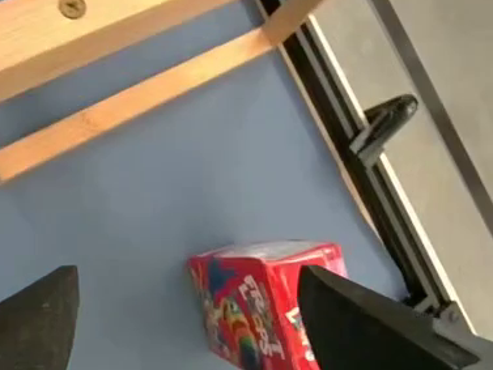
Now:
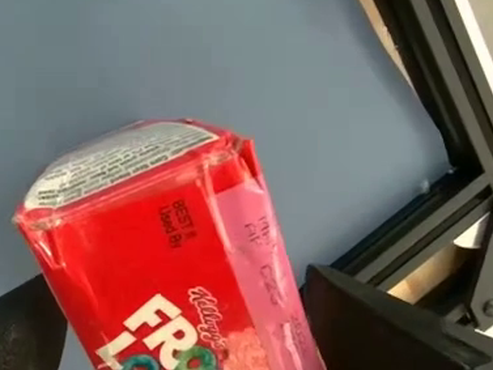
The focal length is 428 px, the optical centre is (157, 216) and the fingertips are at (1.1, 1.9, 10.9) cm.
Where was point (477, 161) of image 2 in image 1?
[423, 289]
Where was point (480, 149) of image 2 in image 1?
[424, 282]
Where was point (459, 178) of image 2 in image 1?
[414, 299]
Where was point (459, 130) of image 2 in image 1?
[411, 270]
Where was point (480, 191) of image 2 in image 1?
[427, 308]
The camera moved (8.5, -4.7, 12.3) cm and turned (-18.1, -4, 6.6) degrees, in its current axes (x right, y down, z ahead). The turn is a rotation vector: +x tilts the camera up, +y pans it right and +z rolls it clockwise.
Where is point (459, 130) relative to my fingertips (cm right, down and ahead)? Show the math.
Same point in image 1: (411, 270)
Lens distortion: small, but the parallax is too slight for a reliable depth
Depth ≈ 20.7 cm
Right of the camera ≈ 14.8 cm
Down from the camera ≈ -4.3 cm
Offset = (right, down, depth) - fingertips = (14.8, -4.3, 20.7) - (1.1, 1.9, 10.9) = (13.7, -6.2, 9.8) cm
Would closing now pinch that exact spot? no
